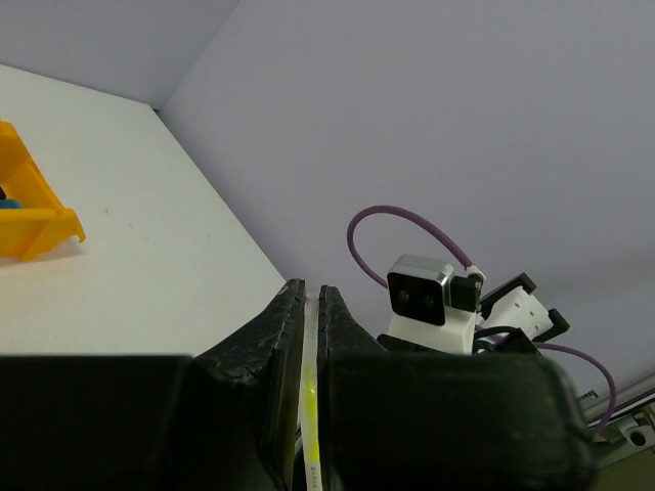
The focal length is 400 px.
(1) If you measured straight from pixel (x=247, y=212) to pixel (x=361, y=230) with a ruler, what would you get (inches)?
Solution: 10.0 inches
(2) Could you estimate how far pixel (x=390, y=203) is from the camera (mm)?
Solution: 750 millimetres
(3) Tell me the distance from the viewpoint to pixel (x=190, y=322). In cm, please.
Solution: 53.9 centimetres
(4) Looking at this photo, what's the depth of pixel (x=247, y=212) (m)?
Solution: 0.856 metres
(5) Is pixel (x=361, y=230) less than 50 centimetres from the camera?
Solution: no
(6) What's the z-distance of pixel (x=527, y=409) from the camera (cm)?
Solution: 3.2 centimetres
